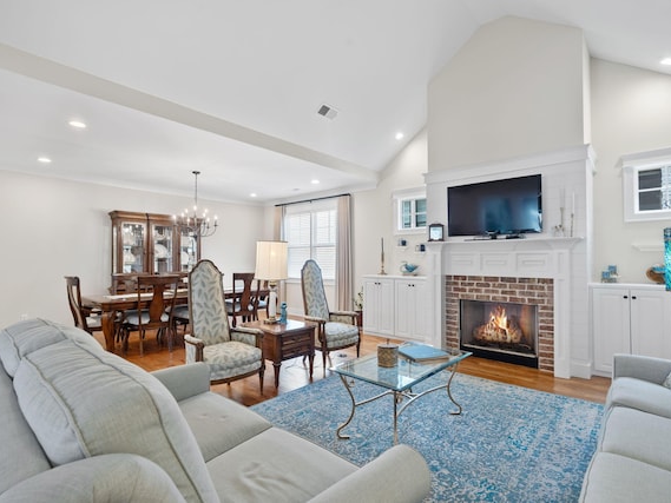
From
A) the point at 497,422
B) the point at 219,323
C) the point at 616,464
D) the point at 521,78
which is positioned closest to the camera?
the point at 616,464

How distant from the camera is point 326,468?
1.40 m

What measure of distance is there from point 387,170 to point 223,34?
3573mm

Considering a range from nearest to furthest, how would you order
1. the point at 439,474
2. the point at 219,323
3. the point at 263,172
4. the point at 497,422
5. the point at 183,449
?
the point at 183,449 < the point at 439,474 < the point at 497,422 < the point at 219,323 < the point at 263,172

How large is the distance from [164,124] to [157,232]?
3197 millimetres

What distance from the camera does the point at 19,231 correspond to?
17.5ft

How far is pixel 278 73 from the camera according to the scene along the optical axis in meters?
3.88

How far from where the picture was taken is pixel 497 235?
13.8 ft

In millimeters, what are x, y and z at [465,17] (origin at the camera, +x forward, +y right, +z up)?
(4198, 1515, 2738)

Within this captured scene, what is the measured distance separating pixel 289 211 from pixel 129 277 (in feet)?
11.0

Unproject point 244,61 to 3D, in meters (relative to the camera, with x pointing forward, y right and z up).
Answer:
(3.61, -0.90, 1.90)

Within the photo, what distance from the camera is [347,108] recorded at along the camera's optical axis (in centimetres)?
471

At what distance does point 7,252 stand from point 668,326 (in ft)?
26.6

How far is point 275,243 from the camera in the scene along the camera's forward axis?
3.63 m

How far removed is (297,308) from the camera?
777cm

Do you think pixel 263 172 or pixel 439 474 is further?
pixel 263 172

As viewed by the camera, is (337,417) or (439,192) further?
(439,192)

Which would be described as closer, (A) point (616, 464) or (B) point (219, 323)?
(A) point (616, 464)

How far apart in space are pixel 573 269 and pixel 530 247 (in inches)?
18.4

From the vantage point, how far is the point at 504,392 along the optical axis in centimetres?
327

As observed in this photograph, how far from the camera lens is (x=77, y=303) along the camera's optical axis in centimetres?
427

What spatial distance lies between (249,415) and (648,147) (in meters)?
4.72

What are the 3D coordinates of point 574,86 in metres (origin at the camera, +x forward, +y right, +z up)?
(3.77, 2.51, 1.73)
